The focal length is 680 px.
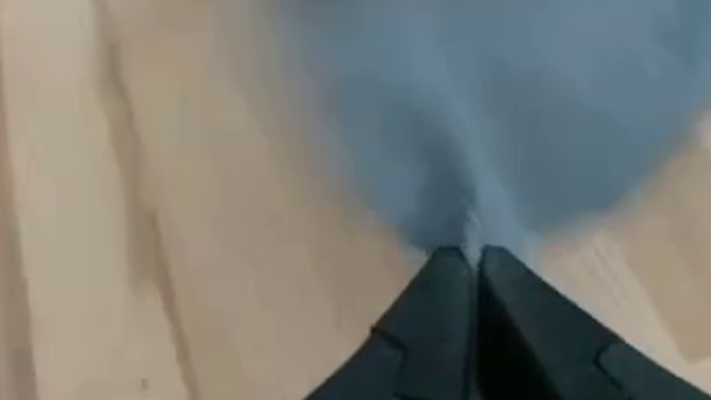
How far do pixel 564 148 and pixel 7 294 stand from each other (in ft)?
0.647

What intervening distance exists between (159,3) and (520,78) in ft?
0.520

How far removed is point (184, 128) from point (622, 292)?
168mm

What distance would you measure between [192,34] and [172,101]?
0.111 ft

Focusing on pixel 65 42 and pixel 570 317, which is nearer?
pixel 570 317

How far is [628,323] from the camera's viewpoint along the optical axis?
0.671 ft

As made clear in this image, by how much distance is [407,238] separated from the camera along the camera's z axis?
0.747 feet

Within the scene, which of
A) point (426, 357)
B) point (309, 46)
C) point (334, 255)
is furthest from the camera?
point (309, 46)

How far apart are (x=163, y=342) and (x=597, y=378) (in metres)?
0.184

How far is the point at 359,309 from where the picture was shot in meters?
0.220

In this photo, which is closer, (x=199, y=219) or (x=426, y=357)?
(x=426, y=357)

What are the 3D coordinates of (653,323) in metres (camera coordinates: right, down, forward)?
(0.091, 0.038, 0.203)

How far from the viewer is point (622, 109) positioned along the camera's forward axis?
23.6cm

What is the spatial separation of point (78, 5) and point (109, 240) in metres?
0.120

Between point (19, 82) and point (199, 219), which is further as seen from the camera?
point (19, 82)

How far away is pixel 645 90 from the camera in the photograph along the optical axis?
0.779 ft

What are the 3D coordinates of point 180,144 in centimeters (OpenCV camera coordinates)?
(-6.5, -2.1, 26.0)

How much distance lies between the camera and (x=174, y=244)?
24.1cm

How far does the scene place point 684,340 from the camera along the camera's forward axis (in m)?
0.200

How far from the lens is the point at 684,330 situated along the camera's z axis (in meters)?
0.201

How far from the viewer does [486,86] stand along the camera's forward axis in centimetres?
24.9

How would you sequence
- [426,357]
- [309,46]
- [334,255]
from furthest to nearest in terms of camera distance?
[309,46]
[334,255]
[426,357]

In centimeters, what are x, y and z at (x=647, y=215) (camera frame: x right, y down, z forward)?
(9.7, 0.5, 21.9)
